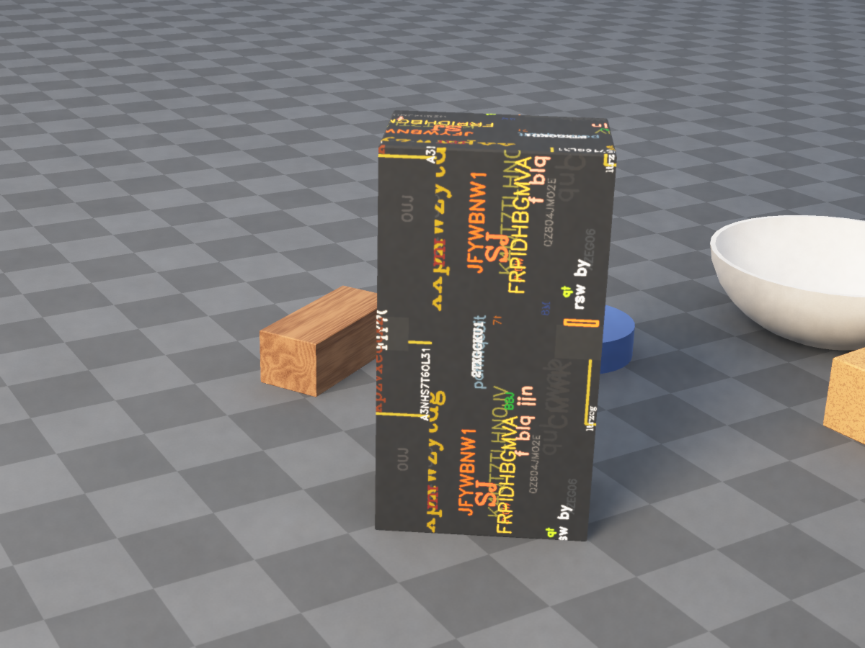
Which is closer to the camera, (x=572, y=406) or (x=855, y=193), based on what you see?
(x=572, y=406)

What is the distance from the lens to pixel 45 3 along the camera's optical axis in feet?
6.238

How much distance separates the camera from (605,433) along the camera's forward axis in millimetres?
674

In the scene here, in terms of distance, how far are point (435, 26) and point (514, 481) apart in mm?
1325

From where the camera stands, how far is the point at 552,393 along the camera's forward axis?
0.550 metres

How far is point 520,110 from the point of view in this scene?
1.345 metres

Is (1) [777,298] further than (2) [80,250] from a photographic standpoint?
No

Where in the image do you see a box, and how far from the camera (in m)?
(490, 321), 0.540 m

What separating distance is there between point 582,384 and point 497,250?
2.68 inches

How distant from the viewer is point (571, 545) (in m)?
0.573

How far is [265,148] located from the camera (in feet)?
3.874

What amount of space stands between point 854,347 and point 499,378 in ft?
0.994

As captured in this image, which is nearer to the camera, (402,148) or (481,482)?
(402,148)

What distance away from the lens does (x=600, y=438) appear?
0.668 meters

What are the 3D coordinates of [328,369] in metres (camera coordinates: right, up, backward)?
(-0.056, -0.024, -0.710)

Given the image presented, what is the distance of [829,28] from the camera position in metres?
1.868

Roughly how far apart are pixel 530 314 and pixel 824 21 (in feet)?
5.081

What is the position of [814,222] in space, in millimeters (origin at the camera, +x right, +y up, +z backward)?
(248, 66, -862)
